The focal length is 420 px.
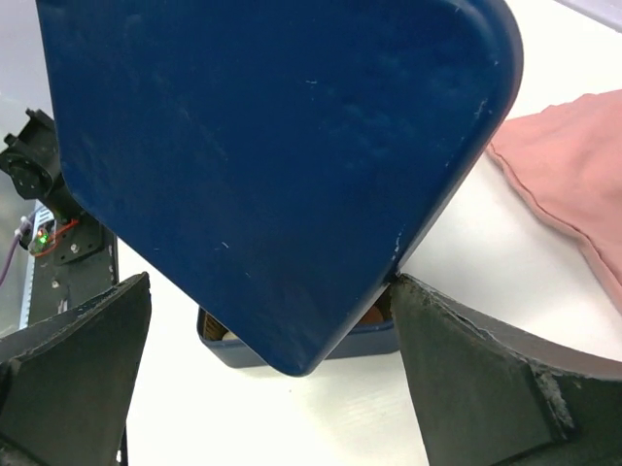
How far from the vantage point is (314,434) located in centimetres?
34.9

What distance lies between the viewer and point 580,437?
2.43 inches

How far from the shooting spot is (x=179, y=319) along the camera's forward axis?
1.459ft

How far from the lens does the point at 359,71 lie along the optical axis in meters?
0.11

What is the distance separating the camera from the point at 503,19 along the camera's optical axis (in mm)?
92

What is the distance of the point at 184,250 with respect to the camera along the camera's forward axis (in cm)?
20.3

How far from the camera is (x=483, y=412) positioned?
87 mm

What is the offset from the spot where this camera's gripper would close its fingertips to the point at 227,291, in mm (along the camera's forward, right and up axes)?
(50, -25, -11)

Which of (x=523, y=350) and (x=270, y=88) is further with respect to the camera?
(x=270, y=88)

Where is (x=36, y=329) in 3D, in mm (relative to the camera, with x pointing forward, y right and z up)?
(88, -62, -22)

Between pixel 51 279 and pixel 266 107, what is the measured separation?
0.51 metres

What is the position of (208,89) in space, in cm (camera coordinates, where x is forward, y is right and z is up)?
(14.1, -3.5, 4.9)

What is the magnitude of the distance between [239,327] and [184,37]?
13.6 centimetres

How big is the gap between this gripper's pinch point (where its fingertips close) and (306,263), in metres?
0.02

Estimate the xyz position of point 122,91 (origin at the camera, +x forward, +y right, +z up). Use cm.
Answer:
(16.6, -7.7, 5.8)

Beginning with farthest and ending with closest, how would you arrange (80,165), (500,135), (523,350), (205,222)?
(500,135) > (80,165) > (205,222) > (523,350)

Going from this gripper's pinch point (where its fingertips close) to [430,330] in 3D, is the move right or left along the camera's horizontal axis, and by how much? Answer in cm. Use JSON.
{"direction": "right", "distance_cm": 4.6}

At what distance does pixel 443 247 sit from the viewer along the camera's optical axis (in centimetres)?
43.1

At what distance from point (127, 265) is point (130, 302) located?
16.75 inches

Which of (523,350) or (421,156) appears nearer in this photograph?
(523,350)

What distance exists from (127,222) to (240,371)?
0.22 m

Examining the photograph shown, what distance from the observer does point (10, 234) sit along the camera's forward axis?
1.955 feet

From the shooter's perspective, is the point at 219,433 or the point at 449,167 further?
the point at 219,433

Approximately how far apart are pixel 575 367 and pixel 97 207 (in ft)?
0.77

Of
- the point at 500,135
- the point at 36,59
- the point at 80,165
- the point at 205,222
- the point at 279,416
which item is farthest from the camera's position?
the point at 36,59

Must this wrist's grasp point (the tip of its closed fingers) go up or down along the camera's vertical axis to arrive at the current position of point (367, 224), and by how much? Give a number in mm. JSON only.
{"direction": "up", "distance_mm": 20}

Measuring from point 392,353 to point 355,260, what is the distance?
0.26 m
